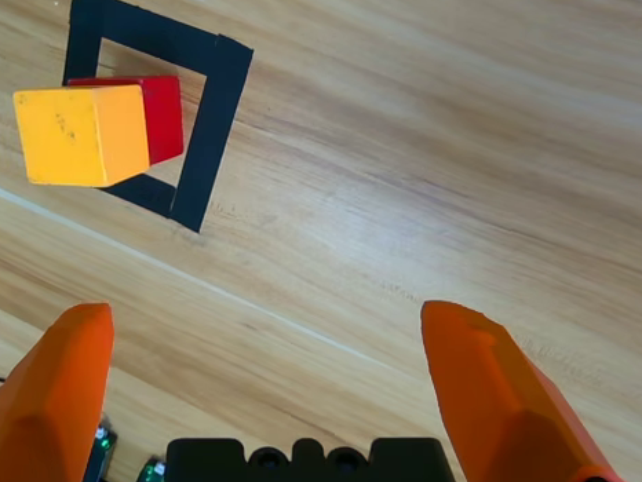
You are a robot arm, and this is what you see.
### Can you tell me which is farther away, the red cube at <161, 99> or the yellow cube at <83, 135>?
The red cube

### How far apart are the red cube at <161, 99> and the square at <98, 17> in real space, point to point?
Around 2.5 inches

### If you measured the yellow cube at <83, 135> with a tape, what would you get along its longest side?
Around 2.1 inches

